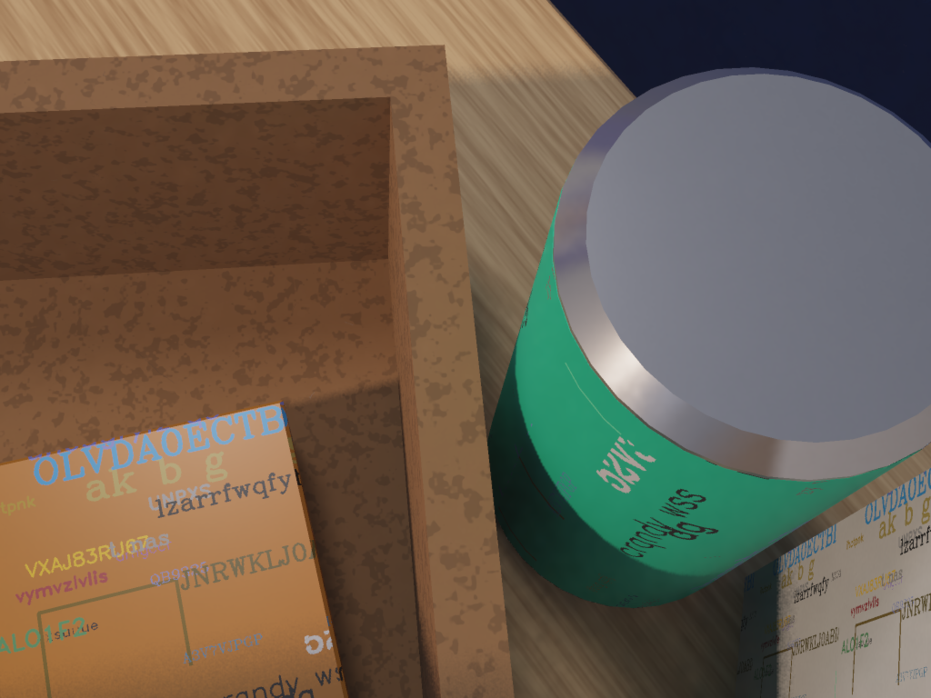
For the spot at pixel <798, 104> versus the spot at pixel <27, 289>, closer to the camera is the spot at pixel <798, 104>.
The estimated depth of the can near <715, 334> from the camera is 15.4 cm.
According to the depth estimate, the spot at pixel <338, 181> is 24.8 cm from the camera.
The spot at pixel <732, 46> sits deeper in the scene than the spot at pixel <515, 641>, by 52.7 cm.
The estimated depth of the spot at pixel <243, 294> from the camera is 28.0 cm.
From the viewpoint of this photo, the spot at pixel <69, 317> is 27.5 cm away.
